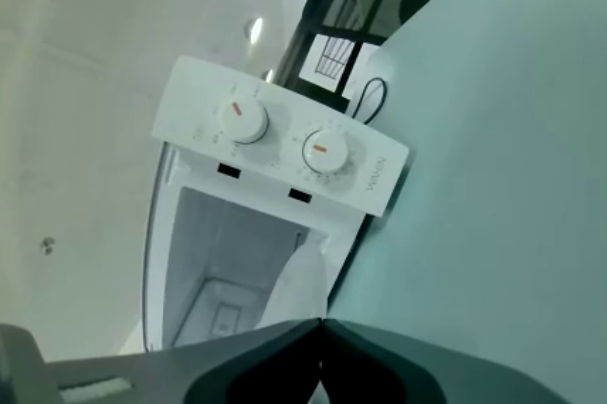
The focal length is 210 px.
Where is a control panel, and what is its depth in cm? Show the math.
Position in the image: (285, 135)
Endpoints: (265, 175), (297, 93)
Size in pixels = √((297 − 265)² + (175 − 93)²) = 88 px
True size ≈ 8.5 cm
Distance from the camera = focal length × true size / size in pixels = 210 × 8.5 / 88 = 20.3 cm
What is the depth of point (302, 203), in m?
0.250
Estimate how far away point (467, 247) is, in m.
0.147
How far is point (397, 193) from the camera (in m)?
0.256
